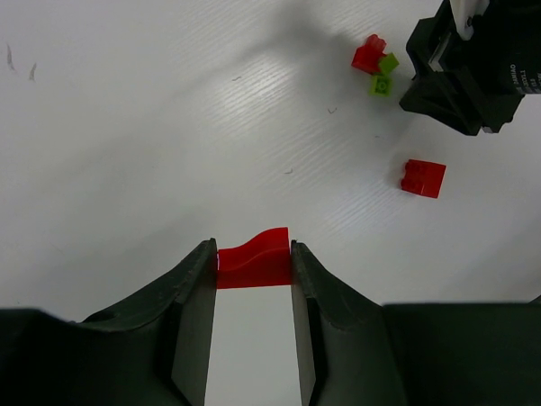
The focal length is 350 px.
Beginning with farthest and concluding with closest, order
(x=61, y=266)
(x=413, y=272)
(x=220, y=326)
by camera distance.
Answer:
(x=413, y=272), (x=220, y=326), (x=61, y=266)

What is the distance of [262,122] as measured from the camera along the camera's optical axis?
0.310 meters

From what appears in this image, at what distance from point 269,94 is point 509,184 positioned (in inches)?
10.91

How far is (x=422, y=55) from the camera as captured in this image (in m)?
0.216

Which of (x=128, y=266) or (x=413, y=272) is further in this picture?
(x=413, y=272)

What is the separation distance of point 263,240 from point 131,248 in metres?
0.197

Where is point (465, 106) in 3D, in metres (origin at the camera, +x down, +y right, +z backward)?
(-0.068, 0.137, -0.247)

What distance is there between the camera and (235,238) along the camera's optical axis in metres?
0.325

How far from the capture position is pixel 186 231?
314 mm

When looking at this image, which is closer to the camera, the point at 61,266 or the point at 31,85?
the point at 31,85

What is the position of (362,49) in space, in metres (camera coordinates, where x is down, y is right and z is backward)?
(-0.133, 0.079, -0.303)

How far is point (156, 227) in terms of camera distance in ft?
1.012

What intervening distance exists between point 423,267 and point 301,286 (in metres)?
0.317

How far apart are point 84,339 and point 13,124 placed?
11.74 inches

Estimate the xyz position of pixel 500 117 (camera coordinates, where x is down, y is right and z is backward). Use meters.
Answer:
(-0.058, 0.155, -0.236)

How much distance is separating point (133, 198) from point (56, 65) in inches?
4.61

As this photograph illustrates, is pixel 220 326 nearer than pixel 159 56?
No

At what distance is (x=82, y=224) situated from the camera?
296mm

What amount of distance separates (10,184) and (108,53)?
13.0 centimetres

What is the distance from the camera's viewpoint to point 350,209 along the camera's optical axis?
34.3 cm

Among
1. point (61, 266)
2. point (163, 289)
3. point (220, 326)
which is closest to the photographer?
point (163, 289)

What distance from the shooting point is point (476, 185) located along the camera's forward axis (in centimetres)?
36.8

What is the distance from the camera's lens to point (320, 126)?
1.053ft
